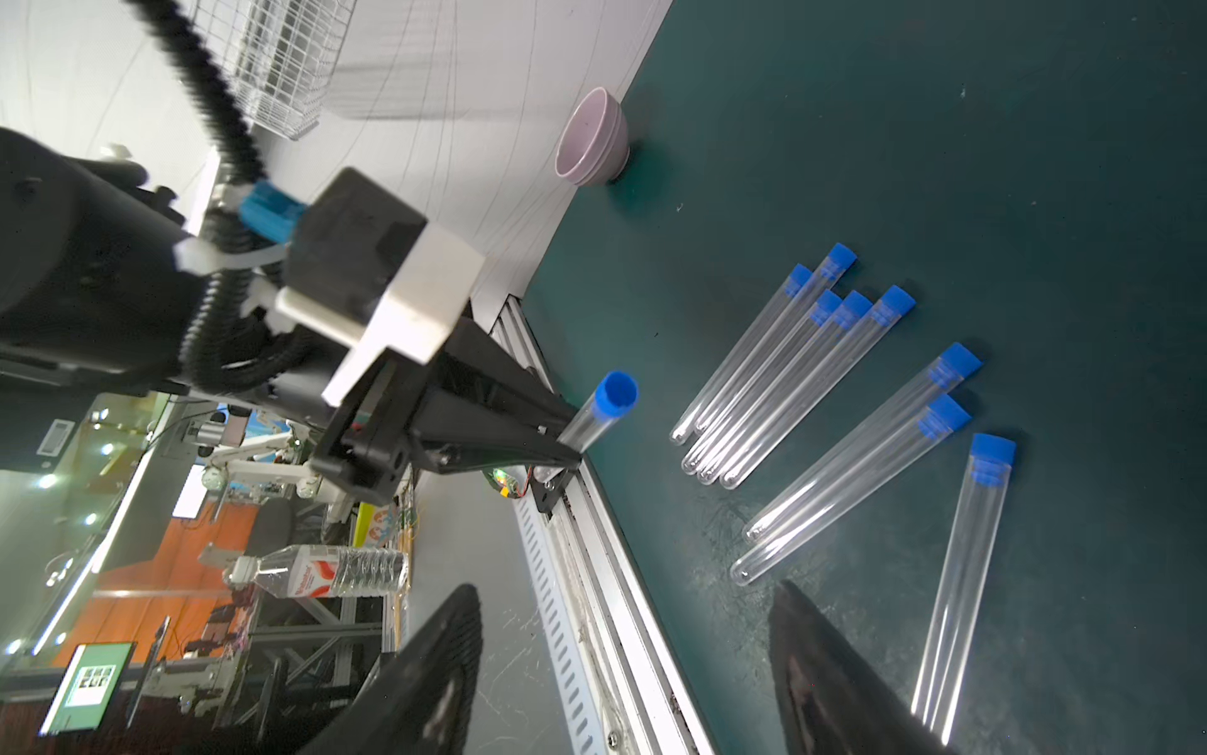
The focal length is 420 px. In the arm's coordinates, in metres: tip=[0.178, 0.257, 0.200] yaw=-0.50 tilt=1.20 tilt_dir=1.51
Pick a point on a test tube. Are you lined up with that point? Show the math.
Test tube: pixel (945, 415)
Going straight down, the gripper lands at: (907, 628)
Gap right in the picture ≈ 0.047 m
Gap up in the picture ≈ 0.084 m
Picture right, in the arm's axes = (cos(yaw), sin(yaw)) = (cos(-0.50), sin(-0.50)) = (0.878, -0.479)
Picture up, in the arm's axes = (-sin(yaw), cos(yaw)) = (0.479, 0.878)
Move = gap right · picture right + gap up · picture up = 0.047 · (0.878, -0.479) + 0.084 · (0.479, 0.878) = (0.082, 0.051) m
Target = tip + move = (0.178, 0.257) + (0.082, 0.051) = (0.260, 0.308) m
Length of the move = √(0.082² + 0.051²) = 0.097 m
Lined up (within 0.02 m)? 0.097 ≥ 0.02, so no
